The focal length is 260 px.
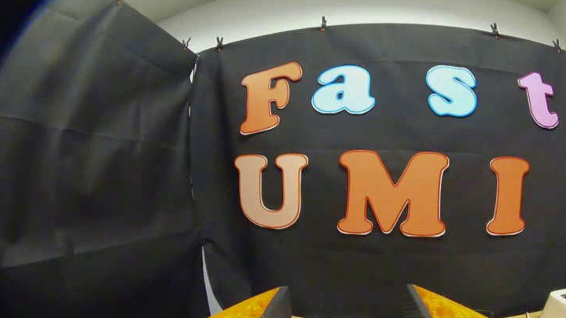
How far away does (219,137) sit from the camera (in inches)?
44.33

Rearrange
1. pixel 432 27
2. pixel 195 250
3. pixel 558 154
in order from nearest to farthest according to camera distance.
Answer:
pixel 558 154, pixel 432 27, pixel 195 250

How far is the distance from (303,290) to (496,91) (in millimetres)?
1127

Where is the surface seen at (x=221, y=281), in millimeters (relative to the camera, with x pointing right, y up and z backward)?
(-324, -629, -1030)

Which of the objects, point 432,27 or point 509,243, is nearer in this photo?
point 509,243

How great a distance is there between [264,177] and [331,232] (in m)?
0.351

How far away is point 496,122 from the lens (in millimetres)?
621

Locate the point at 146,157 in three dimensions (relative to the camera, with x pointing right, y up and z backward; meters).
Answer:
(-0.549, 0.024, -0.897)

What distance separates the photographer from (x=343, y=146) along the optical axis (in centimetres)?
83.6

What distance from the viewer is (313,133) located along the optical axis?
35.20 inches

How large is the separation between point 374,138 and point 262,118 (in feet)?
1.486

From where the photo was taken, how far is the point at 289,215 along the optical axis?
35.26 inches

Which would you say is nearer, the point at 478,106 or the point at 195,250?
the point at 478,106

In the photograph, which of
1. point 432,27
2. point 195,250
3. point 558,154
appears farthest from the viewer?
point 195,250

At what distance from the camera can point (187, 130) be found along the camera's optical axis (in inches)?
45.29

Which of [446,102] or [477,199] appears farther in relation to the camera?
[446,102]

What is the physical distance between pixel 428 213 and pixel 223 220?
2.732 feet

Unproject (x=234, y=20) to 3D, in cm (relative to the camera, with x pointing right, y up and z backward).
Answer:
(-32.3, 87.7, -120.1)

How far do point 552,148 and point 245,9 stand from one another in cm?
163.6

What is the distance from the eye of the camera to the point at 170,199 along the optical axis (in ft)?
3.196

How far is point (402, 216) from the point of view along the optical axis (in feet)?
2.346

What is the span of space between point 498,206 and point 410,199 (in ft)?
1.031

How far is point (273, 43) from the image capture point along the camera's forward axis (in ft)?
3.489
